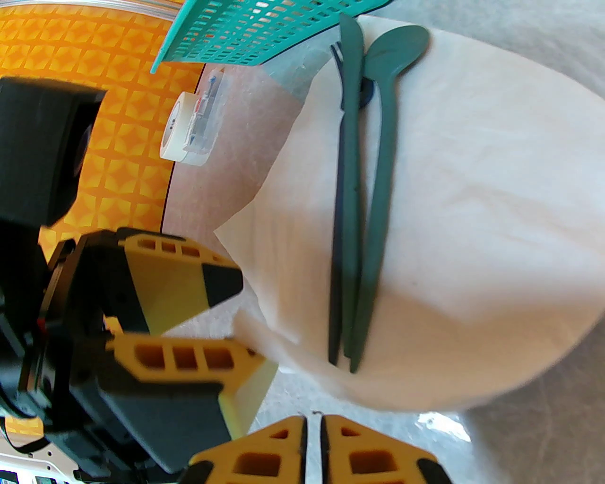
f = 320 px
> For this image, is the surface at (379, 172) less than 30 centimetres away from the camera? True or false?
True.
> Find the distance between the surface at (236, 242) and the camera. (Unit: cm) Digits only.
24.4
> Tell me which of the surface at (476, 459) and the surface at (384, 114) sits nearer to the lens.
surface at (476, 459)
